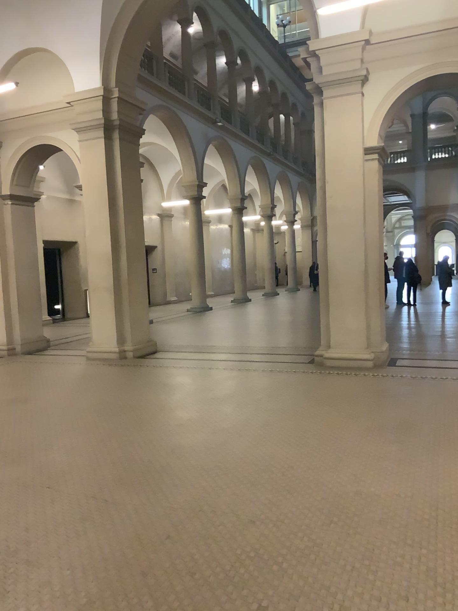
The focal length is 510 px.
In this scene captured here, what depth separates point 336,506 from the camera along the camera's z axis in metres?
3.23

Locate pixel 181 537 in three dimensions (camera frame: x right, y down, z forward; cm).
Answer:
(-27, 138, 293)

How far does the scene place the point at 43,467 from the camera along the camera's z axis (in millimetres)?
4043

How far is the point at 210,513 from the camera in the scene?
319 centimetres

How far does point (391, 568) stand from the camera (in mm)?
2570

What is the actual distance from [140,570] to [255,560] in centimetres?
60

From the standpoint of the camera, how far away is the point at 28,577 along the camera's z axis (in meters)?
2.60

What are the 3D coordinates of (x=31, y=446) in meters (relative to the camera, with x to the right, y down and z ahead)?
(-1.76, 1.32, 4.52)

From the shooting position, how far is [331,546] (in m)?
2.77

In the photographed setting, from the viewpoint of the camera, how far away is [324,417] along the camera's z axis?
16.4ft

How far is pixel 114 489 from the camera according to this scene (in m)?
3.60

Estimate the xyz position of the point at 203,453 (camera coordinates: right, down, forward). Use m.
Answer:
(-0.21, 1.28, 4.20)

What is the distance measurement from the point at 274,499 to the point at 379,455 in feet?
3.63

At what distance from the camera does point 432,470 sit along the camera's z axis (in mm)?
3689
